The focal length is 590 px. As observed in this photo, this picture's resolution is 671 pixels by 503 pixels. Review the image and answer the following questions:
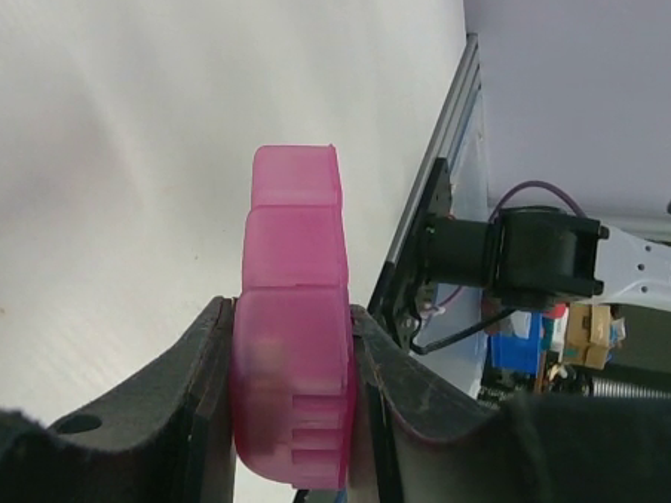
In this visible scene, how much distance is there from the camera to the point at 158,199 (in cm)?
22.0

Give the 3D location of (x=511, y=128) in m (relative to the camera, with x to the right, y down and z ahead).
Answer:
(0.240, -0.169, 0.808)

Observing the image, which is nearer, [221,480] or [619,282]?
[221,480]

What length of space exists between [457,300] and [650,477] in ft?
2.481

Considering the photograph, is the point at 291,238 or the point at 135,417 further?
the point at 291,238

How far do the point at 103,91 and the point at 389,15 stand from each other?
301 millimetres

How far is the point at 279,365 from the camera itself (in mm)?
106

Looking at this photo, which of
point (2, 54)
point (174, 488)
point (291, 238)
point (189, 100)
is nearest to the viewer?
point (174, 488)

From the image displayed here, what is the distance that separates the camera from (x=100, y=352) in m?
0.201

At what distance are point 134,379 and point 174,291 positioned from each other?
150 millimetres

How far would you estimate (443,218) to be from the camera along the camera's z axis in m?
0.557

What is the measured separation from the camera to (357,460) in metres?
0.094

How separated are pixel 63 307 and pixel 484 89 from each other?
69.6 cm

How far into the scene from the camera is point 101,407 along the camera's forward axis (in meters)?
0.077

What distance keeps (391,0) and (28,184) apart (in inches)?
13.58

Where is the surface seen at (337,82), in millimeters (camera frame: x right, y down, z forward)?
(1, -106, 364)

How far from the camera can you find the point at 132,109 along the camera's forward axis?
0.202 m

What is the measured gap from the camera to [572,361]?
3.355m

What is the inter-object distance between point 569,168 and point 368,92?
1.666 feet

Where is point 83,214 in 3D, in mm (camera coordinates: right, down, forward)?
(-83, -12, 187)

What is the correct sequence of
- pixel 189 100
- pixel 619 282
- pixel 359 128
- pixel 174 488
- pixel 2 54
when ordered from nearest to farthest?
pixel 174 488 → pixel 2 54 → pixel 189 100 → pixel 359 128 → pixel 619 282

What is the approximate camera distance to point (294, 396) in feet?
0.338

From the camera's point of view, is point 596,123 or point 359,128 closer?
point 359,128
